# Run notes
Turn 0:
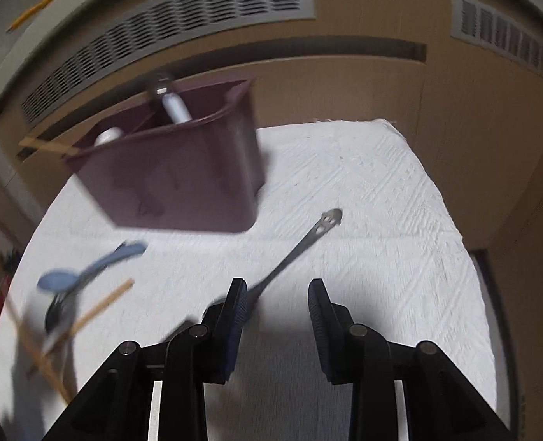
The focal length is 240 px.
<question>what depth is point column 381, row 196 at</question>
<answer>7.9 inches</answer>
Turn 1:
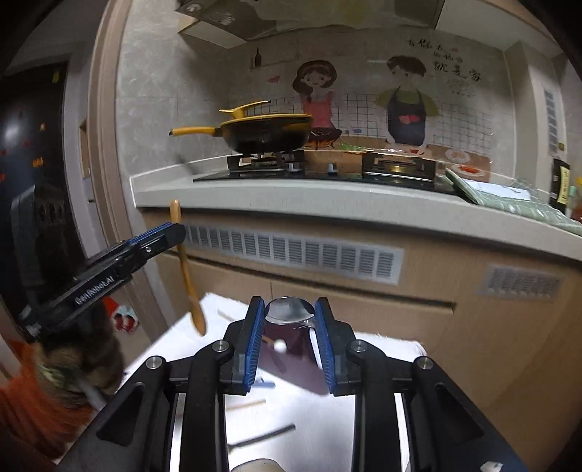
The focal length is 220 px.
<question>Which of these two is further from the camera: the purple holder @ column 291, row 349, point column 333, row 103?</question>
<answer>point column 333, row 103</answer>
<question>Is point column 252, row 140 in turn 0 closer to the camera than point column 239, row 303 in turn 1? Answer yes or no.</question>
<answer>yes</answer>
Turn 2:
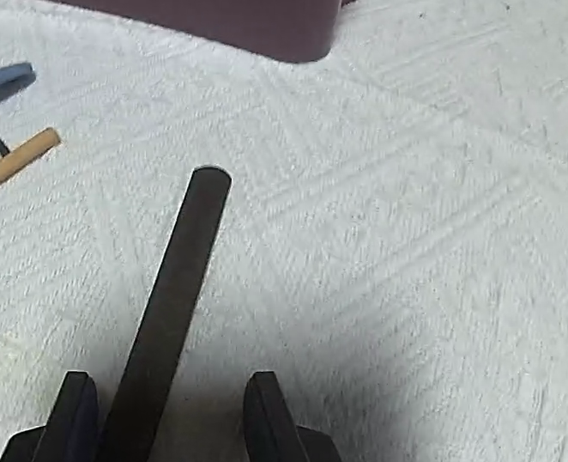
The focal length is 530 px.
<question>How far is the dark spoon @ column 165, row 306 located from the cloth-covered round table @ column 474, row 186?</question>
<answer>4.4 inches</answer>
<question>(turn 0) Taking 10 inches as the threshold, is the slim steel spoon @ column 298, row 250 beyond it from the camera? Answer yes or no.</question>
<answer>no</answer>
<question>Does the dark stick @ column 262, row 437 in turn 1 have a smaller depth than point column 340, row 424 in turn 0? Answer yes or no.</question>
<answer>no</answer>
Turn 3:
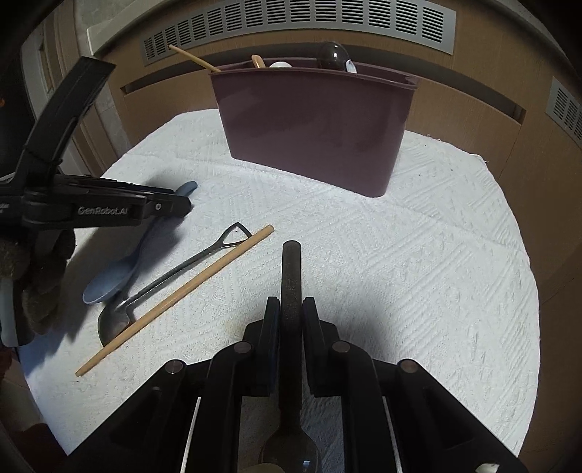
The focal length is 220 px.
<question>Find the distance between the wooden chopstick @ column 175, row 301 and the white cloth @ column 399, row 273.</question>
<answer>6.1 inches</answer>
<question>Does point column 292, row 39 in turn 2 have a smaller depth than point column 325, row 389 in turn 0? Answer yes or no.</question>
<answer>no</answer>
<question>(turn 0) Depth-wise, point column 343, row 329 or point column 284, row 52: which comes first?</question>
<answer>point column 343, row 329</answer>
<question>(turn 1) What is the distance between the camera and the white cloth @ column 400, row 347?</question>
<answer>16.9 inches</answer>
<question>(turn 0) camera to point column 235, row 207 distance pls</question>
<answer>7.0 inches</answer>
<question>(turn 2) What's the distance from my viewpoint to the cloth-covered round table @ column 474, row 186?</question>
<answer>6.9 inches</answer>
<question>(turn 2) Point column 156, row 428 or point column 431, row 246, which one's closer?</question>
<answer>point column 156, row 428</answer>
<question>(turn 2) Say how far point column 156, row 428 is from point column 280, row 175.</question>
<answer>3.4 inches</answer>
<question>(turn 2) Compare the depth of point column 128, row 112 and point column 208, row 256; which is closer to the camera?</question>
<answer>point column 208, row 256</answer>
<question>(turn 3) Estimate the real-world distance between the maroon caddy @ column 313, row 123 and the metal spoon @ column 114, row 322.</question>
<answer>8.7 inches</answer>
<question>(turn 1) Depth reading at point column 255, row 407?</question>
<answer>12.9 inches</answer>
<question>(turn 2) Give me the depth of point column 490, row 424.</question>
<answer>5.1 inches</answer>
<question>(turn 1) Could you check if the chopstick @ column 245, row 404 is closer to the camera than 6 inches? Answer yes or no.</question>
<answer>no</answer>
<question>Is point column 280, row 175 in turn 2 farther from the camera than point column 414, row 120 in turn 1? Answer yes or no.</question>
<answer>no</answer>
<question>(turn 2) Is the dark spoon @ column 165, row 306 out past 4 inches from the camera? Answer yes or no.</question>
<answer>yes</answer>
